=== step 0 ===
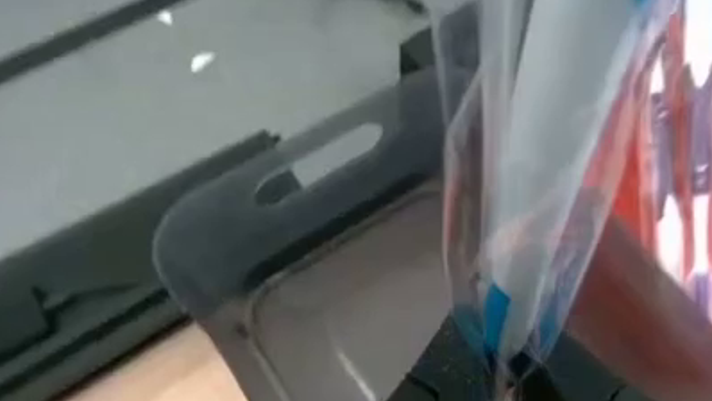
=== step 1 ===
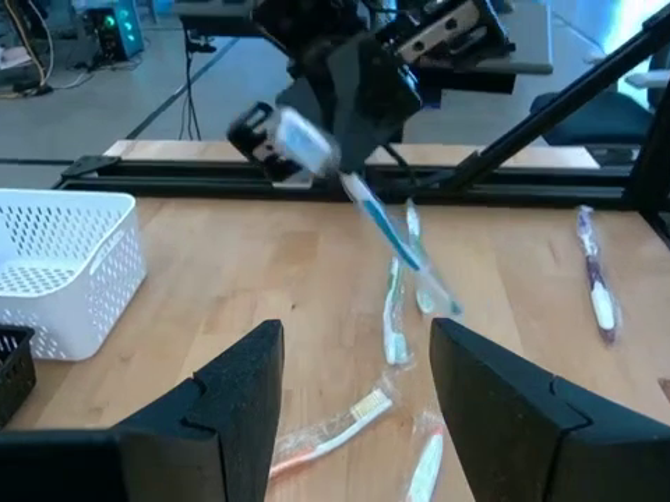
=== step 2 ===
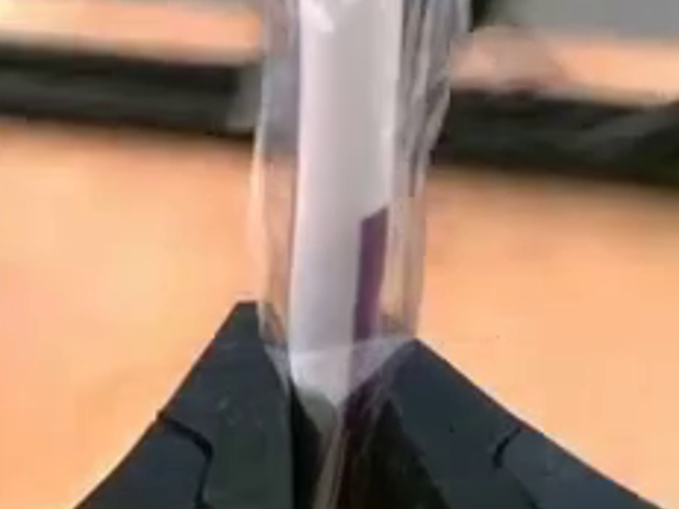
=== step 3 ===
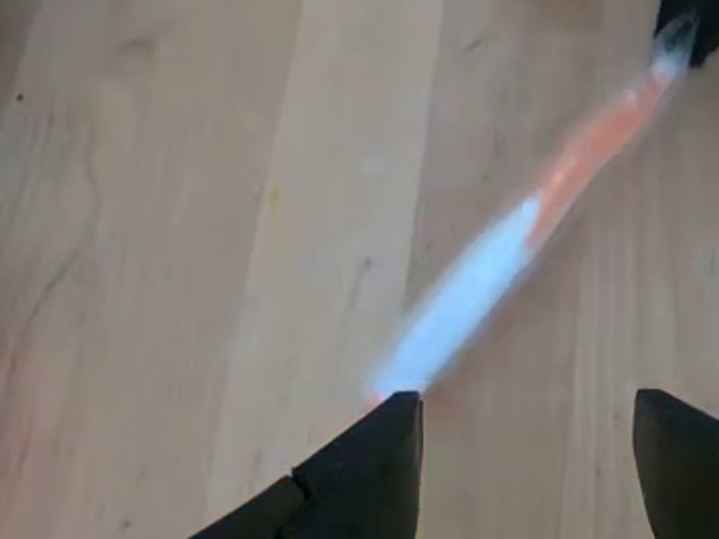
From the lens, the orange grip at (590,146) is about 178mm away.
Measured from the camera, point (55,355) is 202mm away.
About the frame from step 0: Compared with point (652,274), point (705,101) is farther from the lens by 59mm.
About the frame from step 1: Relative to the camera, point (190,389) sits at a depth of 69mm.
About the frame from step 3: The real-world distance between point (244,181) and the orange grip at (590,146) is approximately 101mm.
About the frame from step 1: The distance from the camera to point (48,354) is 358mm.
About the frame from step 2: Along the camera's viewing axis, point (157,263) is 455mm out.
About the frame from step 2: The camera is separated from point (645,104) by 548mm.
